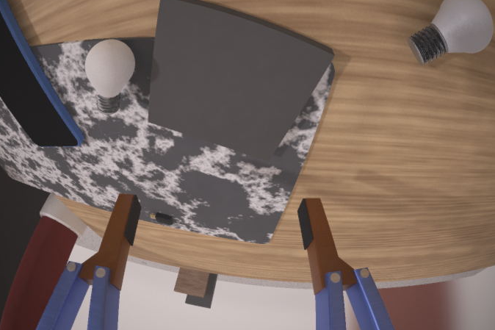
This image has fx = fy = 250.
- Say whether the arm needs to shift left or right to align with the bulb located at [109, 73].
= left
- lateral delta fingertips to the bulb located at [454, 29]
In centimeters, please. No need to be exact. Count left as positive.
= -9
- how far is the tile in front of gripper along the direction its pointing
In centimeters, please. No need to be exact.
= 3
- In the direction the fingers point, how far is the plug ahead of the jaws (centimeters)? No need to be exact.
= 6
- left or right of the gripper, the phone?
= left
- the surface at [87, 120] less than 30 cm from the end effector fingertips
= Yes.
